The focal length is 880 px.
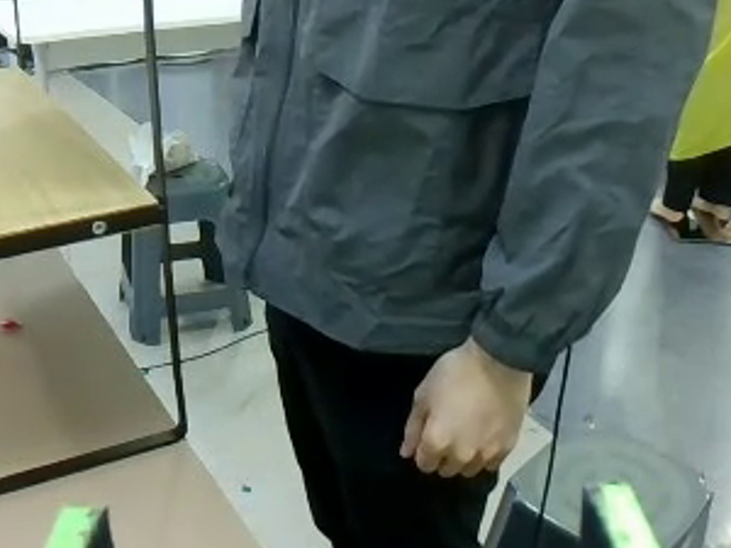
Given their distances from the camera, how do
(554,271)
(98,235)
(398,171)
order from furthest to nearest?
(398,171) > (554,271) > (98,235)

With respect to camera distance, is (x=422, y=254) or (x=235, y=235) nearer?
(x=422, y=254)

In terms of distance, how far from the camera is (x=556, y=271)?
0.529 metres

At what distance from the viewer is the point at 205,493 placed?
0.502 metres

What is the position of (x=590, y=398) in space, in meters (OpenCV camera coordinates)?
(0.561, 0.307, 2.120)

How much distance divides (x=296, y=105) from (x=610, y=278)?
289mm

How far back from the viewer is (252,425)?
79.10 inches

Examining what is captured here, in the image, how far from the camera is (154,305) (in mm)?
2311

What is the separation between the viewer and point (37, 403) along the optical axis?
0.570m

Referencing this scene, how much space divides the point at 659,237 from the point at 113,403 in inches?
107.94

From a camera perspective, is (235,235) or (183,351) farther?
(183,351)

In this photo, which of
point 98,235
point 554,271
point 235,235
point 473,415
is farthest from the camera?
point 235,235

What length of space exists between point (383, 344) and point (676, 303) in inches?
83.34

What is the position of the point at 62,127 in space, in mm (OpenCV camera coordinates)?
(-214, -104, 591)

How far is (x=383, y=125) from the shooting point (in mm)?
624

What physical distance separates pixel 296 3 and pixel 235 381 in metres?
1.590

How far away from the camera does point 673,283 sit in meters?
2.698

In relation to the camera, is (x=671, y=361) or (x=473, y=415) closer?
(x=473, y=415)

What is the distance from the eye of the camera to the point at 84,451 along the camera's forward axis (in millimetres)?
528

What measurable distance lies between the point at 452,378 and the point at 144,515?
22.2cm

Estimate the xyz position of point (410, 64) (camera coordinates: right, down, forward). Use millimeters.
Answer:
(32, -145, 597)

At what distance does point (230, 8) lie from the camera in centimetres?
211.8

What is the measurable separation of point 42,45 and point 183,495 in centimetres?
155.5
